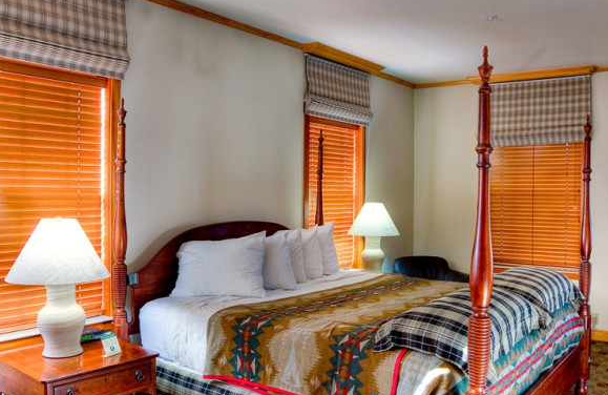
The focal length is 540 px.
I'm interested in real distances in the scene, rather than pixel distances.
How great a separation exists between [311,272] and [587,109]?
10.9 ft

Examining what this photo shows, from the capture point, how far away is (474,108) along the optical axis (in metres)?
5.97

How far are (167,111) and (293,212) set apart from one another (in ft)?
4.83

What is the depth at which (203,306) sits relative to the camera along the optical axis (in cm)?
311

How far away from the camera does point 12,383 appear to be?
8.46 ft

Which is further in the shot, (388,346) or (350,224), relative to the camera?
(350,224)

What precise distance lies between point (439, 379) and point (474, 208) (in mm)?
4204

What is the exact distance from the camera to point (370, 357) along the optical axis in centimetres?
228

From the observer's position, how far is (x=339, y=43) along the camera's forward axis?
15.3 ft

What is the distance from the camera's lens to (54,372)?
2427 mm

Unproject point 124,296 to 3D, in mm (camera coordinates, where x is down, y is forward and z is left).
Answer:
(586, 3248, 1056)

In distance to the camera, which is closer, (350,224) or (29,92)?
(29,92)

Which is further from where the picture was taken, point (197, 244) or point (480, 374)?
point (197, 244)

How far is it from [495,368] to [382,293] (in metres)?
1.26

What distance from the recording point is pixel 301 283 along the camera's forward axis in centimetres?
389

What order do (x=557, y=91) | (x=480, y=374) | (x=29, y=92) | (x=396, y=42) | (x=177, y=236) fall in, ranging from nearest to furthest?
(x=480, y=374), (x=29, y=92), (x=177, y=236), (x=396, y=42), (x=557, y=91)

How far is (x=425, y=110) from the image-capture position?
6322mm

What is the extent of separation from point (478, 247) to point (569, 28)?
2.80 meters

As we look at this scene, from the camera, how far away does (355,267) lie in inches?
216

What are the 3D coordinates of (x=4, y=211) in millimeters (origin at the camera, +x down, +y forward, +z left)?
(76, 2949, 1582)

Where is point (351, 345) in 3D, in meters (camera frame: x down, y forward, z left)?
(0.65, 2.37, -0.21)

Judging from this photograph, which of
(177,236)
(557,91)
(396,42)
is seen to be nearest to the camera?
(177,236)

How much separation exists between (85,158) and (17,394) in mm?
1382
